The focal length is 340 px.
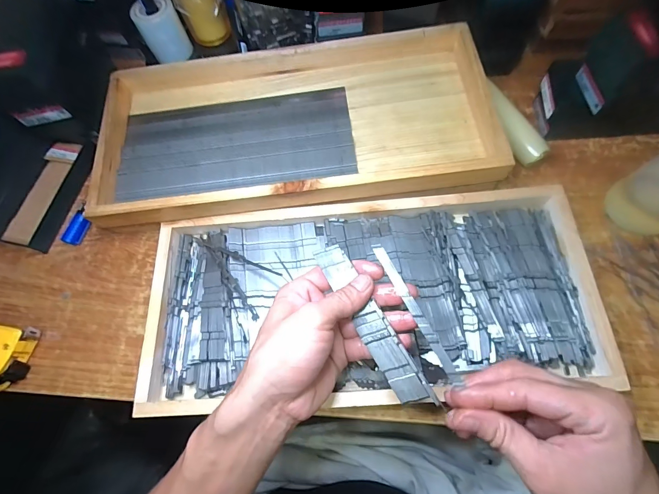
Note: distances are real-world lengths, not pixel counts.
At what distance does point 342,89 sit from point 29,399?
0.852m

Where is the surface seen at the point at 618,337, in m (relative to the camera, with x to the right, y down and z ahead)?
(0.279, 0.088, 0.330)

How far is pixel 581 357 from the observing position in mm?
312

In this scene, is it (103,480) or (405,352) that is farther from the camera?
(103,480)

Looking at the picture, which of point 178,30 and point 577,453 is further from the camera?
point 178,30

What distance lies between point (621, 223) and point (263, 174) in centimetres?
38.8

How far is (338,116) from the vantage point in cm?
40.4

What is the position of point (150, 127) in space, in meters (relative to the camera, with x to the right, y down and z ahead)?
(-0.223, -0.149, 0.424)

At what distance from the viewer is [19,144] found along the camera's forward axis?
1.349 ft

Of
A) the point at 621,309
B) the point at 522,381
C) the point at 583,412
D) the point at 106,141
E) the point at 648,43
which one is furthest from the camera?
the point at 106,141

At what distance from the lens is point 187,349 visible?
33.9 cm

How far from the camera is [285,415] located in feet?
0.790

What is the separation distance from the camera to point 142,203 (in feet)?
1.153

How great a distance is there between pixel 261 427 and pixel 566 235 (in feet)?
1.085

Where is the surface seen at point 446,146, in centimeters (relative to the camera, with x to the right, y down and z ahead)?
(12.9, -11.1, 37.8)

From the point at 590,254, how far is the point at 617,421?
0.718 ft

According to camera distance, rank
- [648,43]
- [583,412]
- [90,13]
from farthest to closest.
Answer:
[90,13], [648,43], [583,412]

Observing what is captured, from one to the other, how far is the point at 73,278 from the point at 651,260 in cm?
62.8

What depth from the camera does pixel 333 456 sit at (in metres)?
0.471

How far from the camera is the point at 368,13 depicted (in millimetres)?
403

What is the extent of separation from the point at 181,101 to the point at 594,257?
50.9 centimetres

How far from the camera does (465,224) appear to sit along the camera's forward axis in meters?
0.365

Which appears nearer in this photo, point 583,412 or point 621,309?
point 583,412
